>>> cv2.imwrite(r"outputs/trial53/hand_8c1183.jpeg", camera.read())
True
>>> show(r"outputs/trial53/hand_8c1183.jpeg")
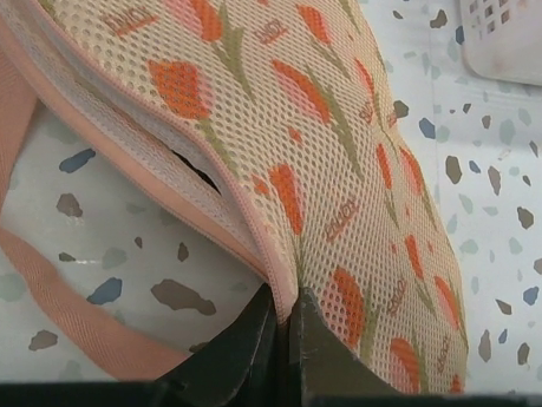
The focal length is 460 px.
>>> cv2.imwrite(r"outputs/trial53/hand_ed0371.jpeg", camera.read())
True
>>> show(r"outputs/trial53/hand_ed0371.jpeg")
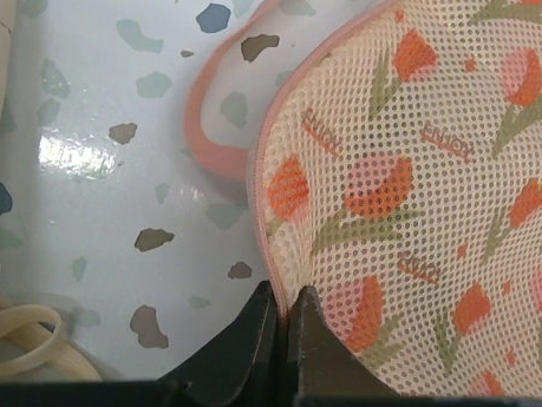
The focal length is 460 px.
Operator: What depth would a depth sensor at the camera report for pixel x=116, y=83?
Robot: 0.19 m
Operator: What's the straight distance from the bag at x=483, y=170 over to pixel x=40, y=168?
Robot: 0.17 m
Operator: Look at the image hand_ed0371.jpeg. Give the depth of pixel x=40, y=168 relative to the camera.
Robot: 0.18 m
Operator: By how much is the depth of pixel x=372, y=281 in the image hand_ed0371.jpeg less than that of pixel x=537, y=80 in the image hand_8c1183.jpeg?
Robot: 0.14 m
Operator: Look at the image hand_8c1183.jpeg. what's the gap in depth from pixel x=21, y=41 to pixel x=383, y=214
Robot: 0.04 m
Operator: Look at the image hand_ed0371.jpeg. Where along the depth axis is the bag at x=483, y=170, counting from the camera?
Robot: 0.18 m
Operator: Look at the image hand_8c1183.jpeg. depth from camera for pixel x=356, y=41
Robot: 0.23 m
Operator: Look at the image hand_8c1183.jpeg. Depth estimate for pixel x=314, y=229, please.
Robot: 0.15 m
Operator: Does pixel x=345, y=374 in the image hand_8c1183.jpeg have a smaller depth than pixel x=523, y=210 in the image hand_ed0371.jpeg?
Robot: yes
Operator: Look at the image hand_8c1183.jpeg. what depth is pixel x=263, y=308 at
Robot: 0.12 m
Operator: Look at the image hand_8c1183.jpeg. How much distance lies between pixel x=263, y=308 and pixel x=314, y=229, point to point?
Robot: 0.04 m
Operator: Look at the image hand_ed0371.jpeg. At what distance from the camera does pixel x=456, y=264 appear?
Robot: 0.17 m
